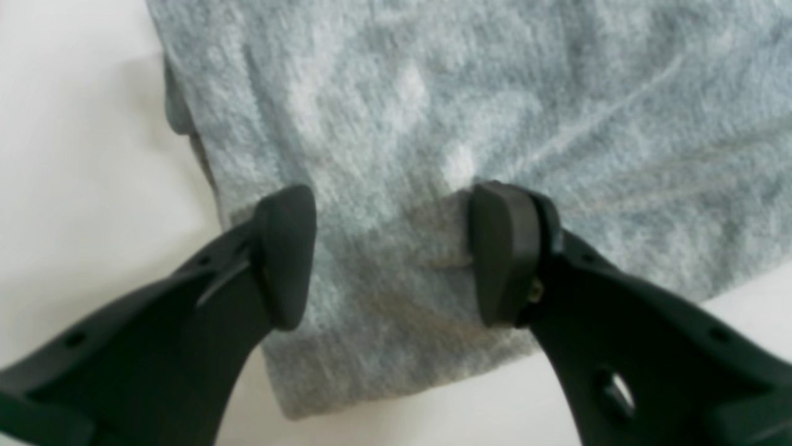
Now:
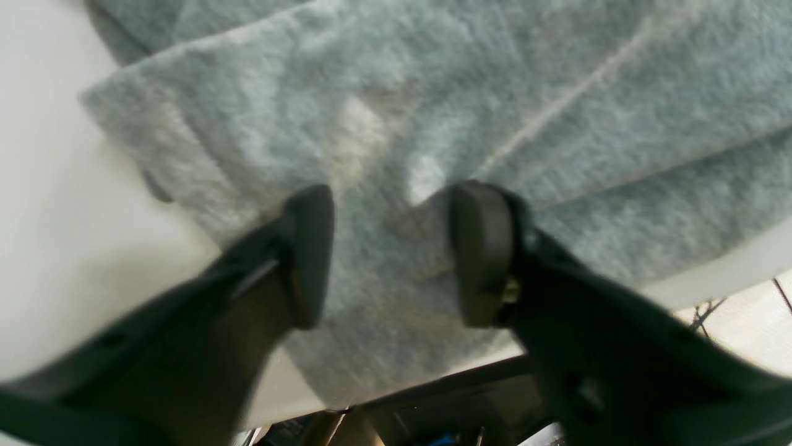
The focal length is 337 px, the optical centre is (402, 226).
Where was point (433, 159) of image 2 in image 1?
moved
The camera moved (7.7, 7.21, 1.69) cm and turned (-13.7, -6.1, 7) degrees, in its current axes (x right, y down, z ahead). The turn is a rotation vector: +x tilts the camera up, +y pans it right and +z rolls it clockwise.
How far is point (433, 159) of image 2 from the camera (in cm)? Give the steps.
Match in image 1: it moved, so can't triangulate
Depth by eye ≈ 10.2 cm
